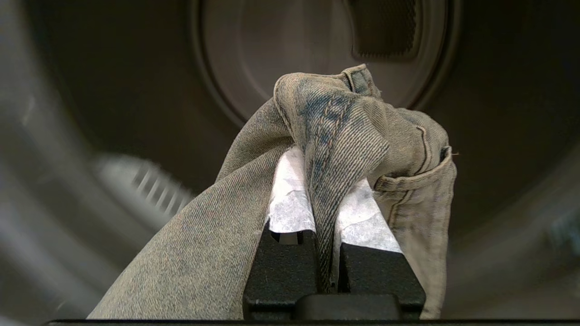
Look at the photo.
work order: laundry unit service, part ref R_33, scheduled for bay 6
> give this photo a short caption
gripper holding denim inside a machine drum
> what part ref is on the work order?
R_33
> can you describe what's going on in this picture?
a black gripper with white-wrapped fingertips is pinching a bunched-up piece of faded denim. behind it is the dark, round inside of a laundry machine drum, with a pale ribbed piece off to the left.
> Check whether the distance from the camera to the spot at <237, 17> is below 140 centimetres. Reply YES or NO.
YES
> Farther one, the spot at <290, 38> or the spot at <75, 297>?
the spot at <290, 38>
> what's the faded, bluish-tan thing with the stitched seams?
it's a worn piece of denim clothing, probably a pair of jeans.
